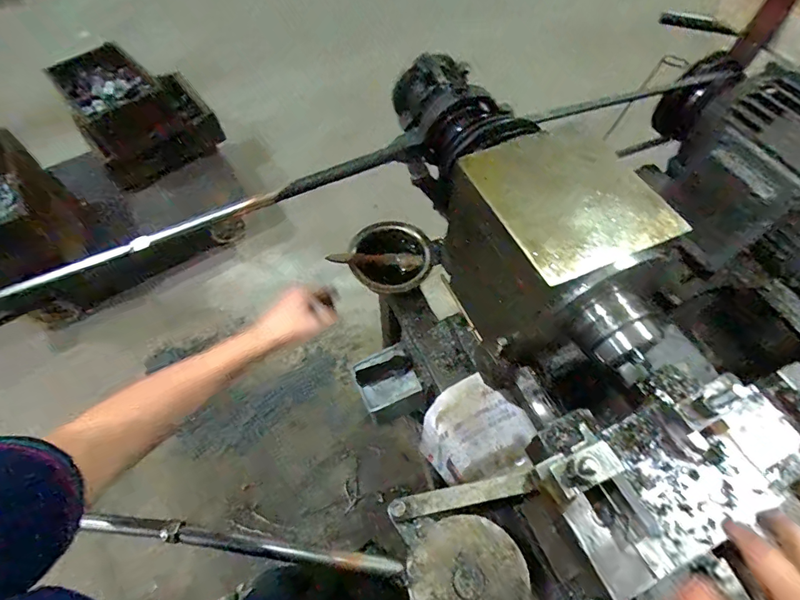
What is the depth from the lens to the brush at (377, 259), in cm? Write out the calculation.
Edge pixels: (326, 259), (423, 259)
True span across the view ≈ 15.4 cm
Apparent span = 423 − 326 = 97 px
Focal length ≈ 440 px
Distance from the camera = focal length × true span / apparent span = 440 × 15.4 / 97 = 69.9 cm
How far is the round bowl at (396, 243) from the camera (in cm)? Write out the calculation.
Edge pixels: (348, 251), (432, 251)
True span across the view ≈ 13.6 cm
Apparent span = 432 − 348 = 84 px
Distance from the camera = focal length × true span / apparent span = 440 × 13.6 / 84 = 71.2 cm
